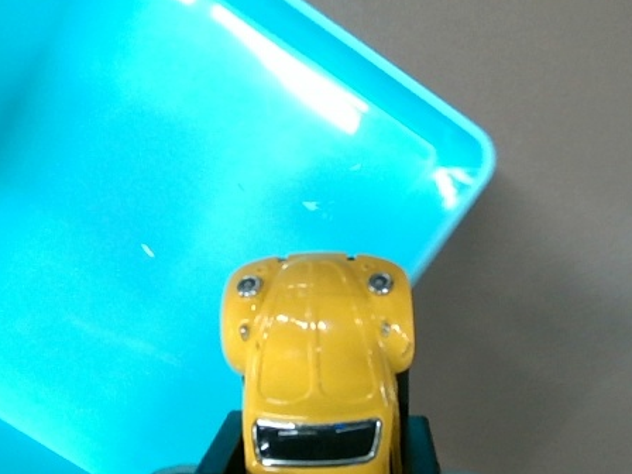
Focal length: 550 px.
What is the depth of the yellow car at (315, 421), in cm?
13.0
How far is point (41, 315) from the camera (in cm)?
34.0
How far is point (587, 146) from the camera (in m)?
0.31
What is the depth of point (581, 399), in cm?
33.9
